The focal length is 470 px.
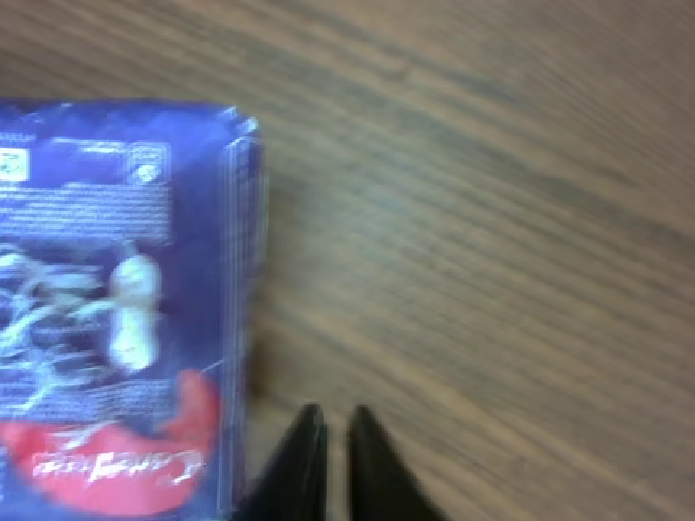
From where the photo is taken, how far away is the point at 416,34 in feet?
0.632

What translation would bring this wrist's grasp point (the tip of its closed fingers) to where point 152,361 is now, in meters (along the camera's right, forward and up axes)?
(-0.046, 0.021, 0.009)

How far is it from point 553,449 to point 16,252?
8.50 inches

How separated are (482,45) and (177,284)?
16.1 cm

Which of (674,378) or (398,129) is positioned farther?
(674,378)

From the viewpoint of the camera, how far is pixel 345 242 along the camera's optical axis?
0.190m

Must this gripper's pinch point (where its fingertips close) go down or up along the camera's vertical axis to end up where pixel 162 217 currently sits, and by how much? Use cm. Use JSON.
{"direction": "up", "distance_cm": 4.5}

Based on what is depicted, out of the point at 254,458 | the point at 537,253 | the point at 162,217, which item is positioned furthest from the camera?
the point at 537,253

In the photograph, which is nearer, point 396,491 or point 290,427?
point 396,491

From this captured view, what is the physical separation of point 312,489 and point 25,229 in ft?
0.306

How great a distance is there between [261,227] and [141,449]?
92mm

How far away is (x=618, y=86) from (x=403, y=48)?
100 mm

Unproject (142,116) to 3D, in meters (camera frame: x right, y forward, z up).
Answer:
(-0.055, 0.124, 0.039)

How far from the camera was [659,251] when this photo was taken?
21.7 cm

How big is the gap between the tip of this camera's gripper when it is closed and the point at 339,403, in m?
0.099

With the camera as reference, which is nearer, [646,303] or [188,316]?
[188,316]

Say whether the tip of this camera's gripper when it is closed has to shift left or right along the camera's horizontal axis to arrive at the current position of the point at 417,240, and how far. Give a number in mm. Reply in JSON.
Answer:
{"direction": "right", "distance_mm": 32}

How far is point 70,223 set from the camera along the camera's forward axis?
0.363 ft

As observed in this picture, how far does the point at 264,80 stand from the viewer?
182 mm

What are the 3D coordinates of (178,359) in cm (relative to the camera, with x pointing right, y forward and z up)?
(-4.3, 11.7, -2.5)

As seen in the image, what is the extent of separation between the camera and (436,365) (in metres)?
0.199

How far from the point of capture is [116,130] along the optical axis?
4.81 inches

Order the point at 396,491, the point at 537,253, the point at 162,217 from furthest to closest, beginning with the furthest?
the point at 537,253 > the point at 162,217 > the point at 396,491

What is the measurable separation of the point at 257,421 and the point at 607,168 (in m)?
0.186

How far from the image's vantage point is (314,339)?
189 millimetres

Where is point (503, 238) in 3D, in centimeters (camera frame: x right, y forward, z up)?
(6.6, 20.2, 1.0)

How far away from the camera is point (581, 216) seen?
0.209m
